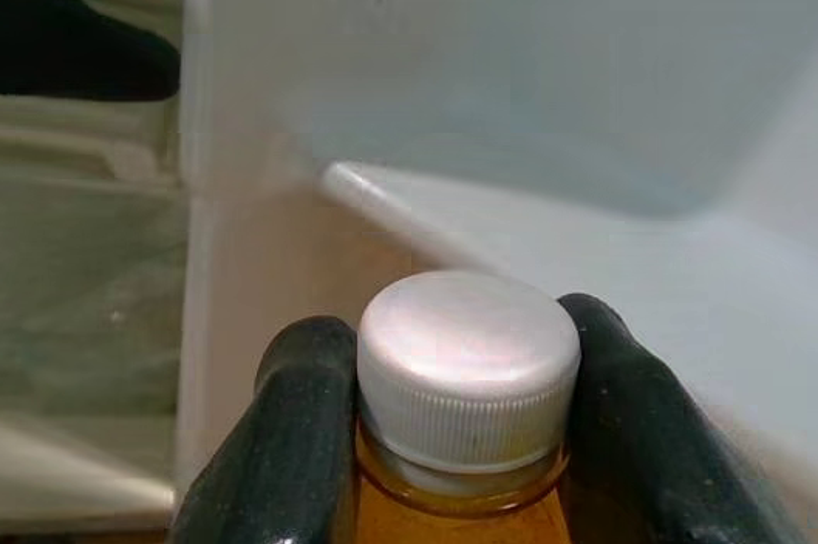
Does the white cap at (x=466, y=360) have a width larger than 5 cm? nope
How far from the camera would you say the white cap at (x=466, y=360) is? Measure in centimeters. 7 cm
